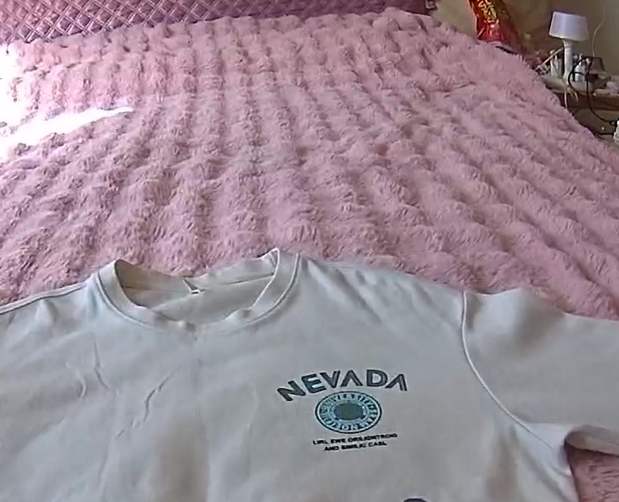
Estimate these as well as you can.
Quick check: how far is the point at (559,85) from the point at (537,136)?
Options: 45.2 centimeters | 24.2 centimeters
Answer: 45.2 centimeters
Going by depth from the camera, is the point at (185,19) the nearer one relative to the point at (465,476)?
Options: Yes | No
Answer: No
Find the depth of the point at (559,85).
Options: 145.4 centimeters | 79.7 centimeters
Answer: 145.4 centimeters
